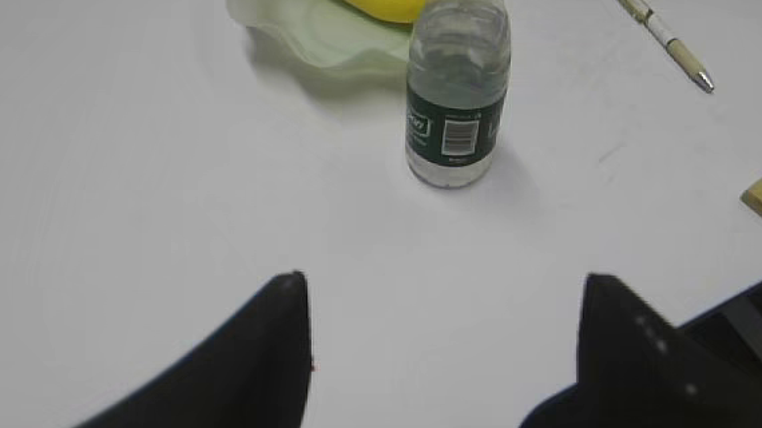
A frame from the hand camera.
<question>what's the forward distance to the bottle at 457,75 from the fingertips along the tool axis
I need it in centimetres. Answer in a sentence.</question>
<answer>Projected onto the approach axis, the distance from the fingertips to the bottle at 457,75 comes to 25.0 cm.</answer>
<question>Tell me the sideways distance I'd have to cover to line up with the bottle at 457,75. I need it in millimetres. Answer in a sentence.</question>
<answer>Lining my fingers up with the bottle at 457,75 takes a sideways move of 13 mm right.</answer>
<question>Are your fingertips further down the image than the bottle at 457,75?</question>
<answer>Yes.</answer>
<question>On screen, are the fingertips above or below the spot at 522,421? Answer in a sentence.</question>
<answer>In the shot, the fingertips are above the spot at 522,421.</answer>
